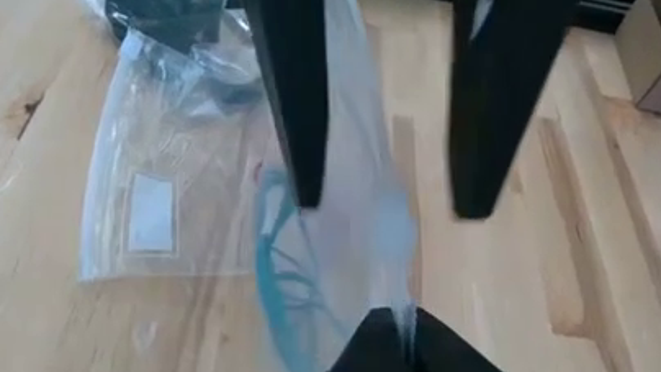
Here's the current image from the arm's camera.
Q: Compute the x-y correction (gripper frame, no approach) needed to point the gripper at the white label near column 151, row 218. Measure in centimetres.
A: Left: 11.7 centimetres; down: 2.8 centimetres
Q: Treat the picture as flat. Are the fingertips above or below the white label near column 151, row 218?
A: Below
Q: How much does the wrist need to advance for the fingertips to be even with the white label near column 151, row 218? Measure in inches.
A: 6.8 inches
